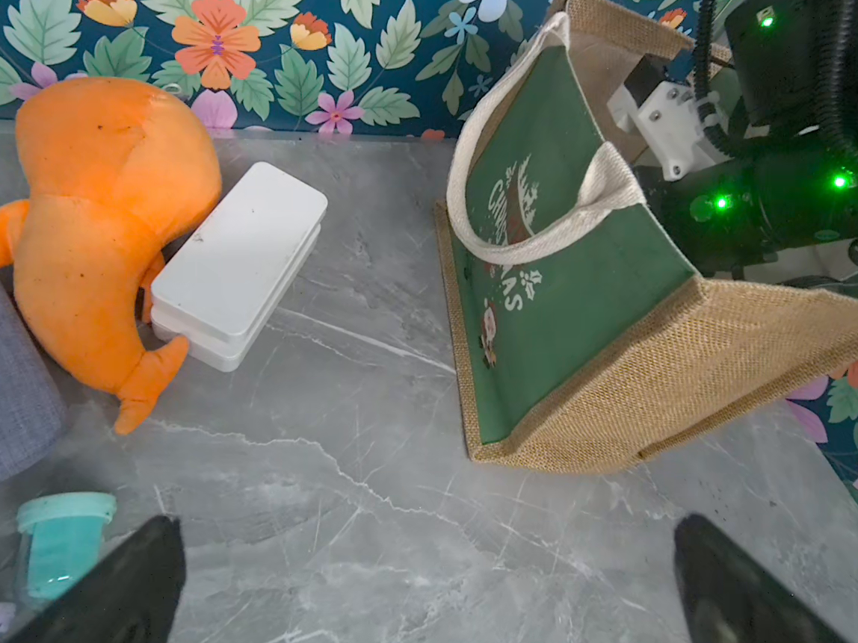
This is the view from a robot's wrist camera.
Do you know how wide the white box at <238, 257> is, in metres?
Approximately 0.072 m.
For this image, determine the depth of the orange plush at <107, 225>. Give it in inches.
Depth: 12.3 in.
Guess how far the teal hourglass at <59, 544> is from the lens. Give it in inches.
Depth: 10.0 in.
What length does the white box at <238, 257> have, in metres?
0.137 m.
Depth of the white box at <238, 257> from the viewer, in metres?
It's roughly 0.349 m from the lens.
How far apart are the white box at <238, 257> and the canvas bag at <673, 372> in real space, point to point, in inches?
Somewhere around 11.4 in.
